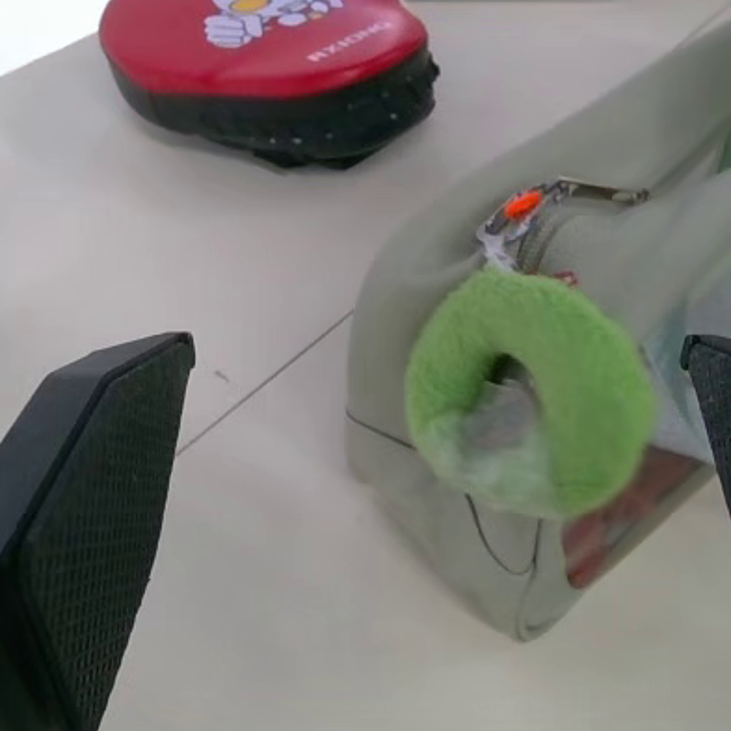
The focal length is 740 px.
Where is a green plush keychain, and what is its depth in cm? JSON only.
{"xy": [570, 449], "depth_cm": 17.1}
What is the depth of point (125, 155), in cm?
49.6
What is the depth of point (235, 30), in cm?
46.0
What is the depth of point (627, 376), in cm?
15.8
